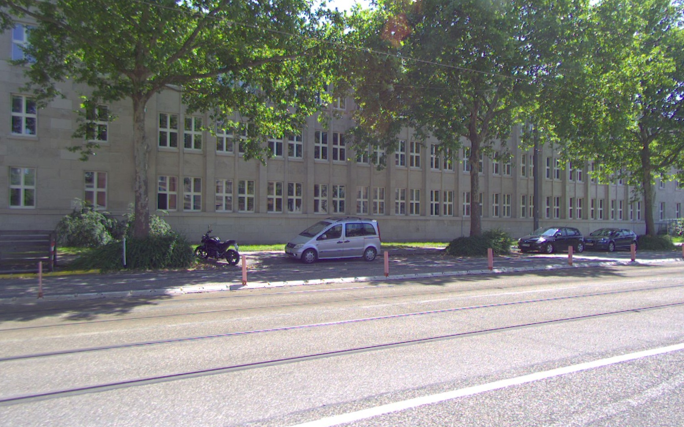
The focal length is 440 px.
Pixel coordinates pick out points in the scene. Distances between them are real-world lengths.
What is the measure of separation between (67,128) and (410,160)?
2272 centimetres

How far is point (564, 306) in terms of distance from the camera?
25.0 ft

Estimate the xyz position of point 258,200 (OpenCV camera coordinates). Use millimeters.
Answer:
(-5237, -783, 27651)

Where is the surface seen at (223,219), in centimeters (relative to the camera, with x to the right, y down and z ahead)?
(-717, 32, 2648)

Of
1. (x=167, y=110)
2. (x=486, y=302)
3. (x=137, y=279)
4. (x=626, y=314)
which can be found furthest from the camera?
(x=167, y=110)

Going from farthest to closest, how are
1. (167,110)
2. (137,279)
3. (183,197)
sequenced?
(183,197), (167,110), (137,279)

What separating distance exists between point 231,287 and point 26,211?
18256mm

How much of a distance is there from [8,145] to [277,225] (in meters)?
14.6

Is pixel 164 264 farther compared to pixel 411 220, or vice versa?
pixel 411 220

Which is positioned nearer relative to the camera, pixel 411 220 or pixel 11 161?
pixel 11 161

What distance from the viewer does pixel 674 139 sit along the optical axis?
3339 cm

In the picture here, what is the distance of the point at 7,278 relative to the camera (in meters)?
10.7

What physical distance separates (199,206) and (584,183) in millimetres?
36747

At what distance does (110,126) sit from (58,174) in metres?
3.56

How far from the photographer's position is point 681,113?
27579 mm

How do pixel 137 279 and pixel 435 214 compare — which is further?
pixel 435 214

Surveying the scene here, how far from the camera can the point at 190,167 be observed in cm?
2591

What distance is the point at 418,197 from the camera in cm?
3435

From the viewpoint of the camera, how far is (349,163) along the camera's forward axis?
3094 cm

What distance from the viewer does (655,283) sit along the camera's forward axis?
10.7m

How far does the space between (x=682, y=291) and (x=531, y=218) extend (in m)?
24.2

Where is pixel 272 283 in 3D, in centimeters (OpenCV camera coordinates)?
(-156, 150, 988)

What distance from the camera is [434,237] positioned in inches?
1273
